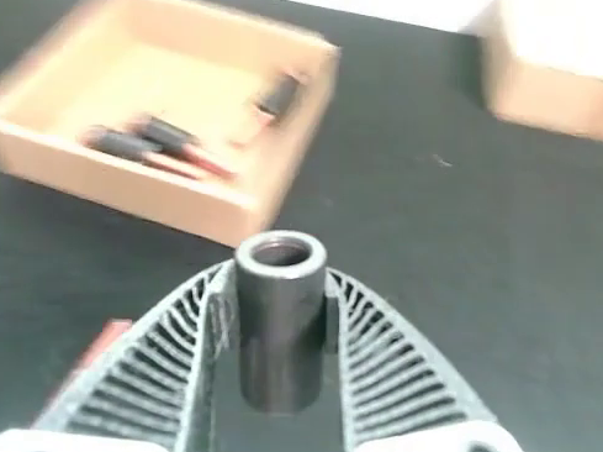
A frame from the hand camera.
[request] How broad is the dark sleeve in m?
[reply] 0.019 meters
[request] Give me the longest visible dimension of the dark sleeve. [m]
[reply] 0.041 meters
